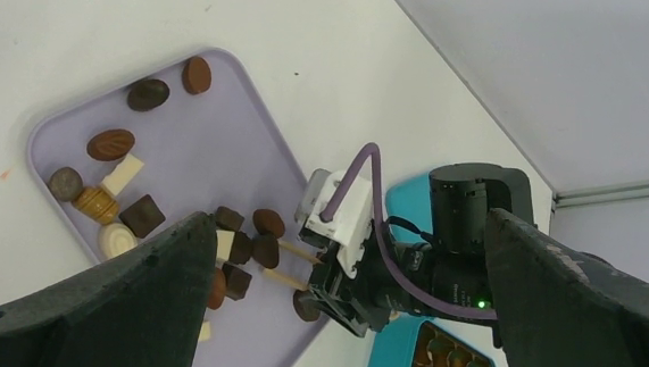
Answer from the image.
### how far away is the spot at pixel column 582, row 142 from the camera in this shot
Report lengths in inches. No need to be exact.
35 inches

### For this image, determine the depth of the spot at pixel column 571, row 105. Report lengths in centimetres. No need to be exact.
83 centimetres

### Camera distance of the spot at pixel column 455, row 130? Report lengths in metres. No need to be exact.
0.78 metres

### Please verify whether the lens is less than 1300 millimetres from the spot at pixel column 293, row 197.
yes

